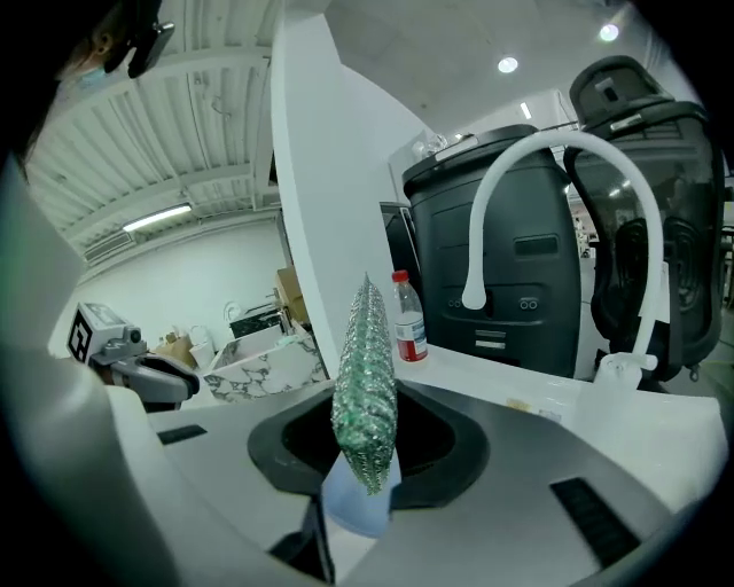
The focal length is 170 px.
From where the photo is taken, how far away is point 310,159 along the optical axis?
0.363 meters

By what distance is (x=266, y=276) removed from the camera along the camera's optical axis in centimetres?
327.6

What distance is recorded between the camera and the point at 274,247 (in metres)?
3.337

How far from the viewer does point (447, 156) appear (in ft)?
1.276

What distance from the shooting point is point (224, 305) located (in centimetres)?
284.0

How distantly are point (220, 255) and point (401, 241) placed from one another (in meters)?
3.675

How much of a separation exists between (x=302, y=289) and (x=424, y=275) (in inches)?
17.98

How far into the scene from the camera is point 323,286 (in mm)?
404

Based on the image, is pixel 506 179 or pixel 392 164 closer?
pixel 506 179

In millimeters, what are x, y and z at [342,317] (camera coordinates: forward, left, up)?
(433, 71, -58)

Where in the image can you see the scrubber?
(365,378)

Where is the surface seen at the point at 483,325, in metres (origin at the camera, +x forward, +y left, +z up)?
(0.501, -0.368, -0.100)

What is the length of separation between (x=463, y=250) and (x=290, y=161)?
0.547 m

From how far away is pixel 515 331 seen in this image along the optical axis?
1.400ft

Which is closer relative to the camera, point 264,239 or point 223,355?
point 223,355

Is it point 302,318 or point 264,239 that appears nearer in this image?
point 302,318

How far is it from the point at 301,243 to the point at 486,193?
403 mm

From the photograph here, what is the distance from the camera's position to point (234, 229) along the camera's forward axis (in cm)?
288.3
